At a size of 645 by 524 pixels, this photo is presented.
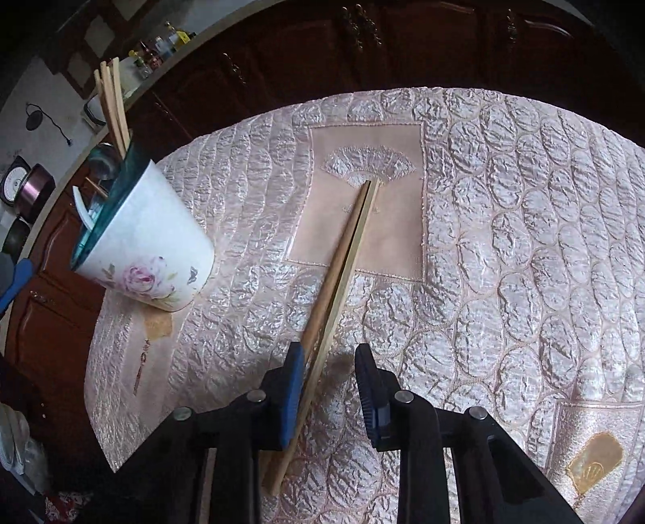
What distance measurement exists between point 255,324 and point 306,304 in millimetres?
40

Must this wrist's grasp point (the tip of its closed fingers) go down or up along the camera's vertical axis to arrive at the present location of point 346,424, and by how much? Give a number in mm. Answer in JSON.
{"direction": "down", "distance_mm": 40}

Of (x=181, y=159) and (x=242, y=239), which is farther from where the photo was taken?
(x=181, y=159)

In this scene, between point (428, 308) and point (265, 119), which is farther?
point (265, 119)

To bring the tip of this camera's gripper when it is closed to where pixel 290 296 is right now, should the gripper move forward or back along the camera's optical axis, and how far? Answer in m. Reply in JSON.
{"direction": "forward", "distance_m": 0.039}

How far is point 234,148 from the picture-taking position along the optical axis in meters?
0.229

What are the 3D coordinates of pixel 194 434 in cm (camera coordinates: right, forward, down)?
(-4.1, 5.8, 4.6)

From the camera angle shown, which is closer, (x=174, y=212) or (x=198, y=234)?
(x=174, y=212)

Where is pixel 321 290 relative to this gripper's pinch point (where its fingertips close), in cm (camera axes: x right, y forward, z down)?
(-0.5, 3.2, -3.3)

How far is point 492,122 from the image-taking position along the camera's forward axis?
0.128 metres

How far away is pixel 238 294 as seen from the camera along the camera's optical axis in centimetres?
18.2

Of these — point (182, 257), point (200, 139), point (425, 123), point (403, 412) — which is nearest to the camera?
point (403, 412)

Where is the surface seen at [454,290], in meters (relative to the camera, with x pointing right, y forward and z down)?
(0.074, 0.131, 0.003)

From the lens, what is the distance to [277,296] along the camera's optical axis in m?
0.171

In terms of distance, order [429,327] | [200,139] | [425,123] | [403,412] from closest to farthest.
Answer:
[403,412] < [429,327] < [425,123] < [200,139]

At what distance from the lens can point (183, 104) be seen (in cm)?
64.8

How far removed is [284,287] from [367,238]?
6.7 centimetres

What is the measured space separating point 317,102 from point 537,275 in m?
0.232

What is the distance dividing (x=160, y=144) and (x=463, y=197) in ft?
4.196

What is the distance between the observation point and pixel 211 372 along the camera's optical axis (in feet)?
0.530

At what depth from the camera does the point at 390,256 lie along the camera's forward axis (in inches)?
6.08

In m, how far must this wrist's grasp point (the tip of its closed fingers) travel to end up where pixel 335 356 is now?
0.012

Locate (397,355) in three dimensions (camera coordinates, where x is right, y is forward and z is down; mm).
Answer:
(39, 128, 39)

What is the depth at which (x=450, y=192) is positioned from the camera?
0.154 metres

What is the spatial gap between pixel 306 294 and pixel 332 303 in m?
0.020

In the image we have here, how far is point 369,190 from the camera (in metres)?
0.181

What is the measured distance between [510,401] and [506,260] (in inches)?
3.34
